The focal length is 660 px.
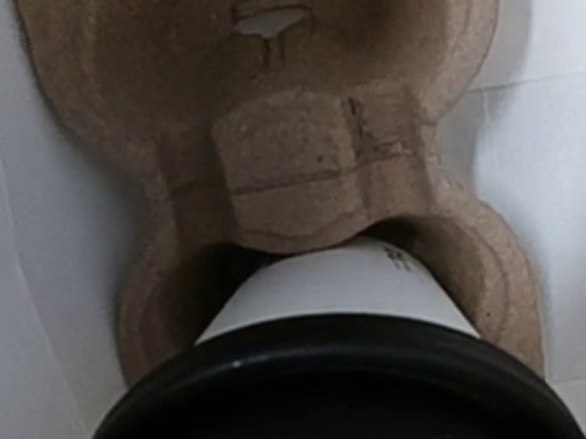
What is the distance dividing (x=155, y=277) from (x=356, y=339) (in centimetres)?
7.6

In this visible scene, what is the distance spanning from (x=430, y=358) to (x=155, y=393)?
3.3cm

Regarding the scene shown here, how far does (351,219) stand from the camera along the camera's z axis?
0.128 m

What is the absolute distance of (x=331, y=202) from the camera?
0.128 meters

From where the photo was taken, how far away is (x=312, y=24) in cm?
13.8

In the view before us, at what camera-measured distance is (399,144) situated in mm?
129

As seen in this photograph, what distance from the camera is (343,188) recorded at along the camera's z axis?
0.419 feet

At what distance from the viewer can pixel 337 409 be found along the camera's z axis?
0.229 ft

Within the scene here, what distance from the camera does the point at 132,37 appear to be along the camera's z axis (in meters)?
0.136

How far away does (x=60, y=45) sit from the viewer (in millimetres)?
129

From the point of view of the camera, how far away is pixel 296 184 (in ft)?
0.417

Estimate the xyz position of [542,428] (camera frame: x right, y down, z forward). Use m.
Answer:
(0.031, 0.026, 0.075)

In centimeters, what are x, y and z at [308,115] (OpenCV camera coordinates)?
(0.3, -2.0, 12.5)

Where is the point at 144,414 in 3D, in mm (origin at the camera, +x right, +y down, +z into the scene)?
(-18, 24, 76)
